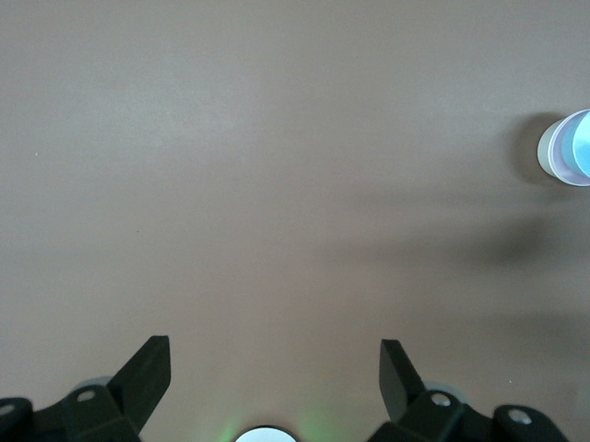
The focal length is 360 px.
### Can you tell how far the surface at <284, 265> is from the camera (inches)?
24.7 in from the camera.

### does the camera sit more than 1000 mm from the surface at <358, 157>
no

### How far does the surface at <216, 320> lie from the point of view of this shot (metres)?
Roughly 0.645 m from the viewpoint.

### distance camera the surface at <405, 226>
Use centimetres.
I'd say 61.6 cm.

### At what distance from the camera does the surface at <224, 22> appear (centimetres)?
About 55.9 cm from the camera.

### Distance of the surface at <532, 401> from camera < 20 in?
no

